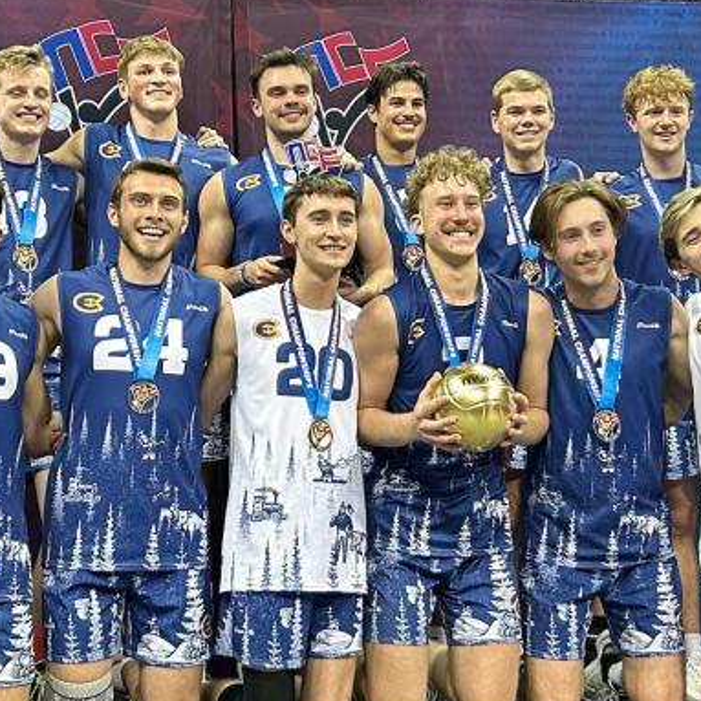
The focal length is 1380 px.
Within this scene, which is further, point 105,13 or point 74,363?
point 105,13

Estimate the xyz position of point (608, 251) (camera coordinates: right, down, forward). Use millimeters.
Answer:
(878, -337, 4757)

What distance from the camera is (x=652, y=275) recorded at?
5.74 meters

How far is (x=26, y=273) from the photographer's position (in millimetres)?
5313

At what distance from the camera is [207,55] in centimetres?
618

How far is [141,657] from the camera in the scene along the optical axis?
445cm

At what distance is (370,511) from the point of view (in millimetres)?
4800

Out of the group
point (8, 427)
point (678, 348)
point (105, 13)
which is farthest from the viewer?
point (105, 13)

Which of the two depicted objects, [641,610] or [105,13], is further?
[105,13]

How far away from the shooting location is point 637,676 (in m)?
4.78

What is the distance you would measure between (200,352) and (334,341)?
1.52ft

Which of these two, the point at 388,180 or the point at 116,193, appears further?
the point at 388,180

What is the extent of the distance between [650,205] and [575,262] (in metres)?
1.09

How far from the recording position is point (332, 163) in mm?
5428

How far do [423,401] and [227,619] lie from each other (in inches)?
39.9

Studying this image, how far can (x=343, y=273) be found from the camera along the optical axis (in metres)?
5.42

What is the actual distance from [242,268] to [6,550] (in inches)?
57.2

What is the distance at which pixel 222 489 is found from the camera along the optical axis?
18.2 feet

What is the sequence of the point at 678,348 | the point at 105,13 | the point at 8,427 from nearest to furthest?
the point at 8,427 → the point at 678,348 → the point at 105,13

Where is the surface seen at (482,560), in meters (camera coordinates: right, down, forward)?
(0.45, 0.72, 4.73)

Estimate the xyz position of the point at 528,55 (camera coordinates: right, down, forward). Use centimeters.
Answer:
(83, -139, 656)

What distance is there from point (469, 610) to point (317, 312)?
114cm

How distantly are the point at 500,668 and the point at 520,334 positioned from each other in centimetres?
114
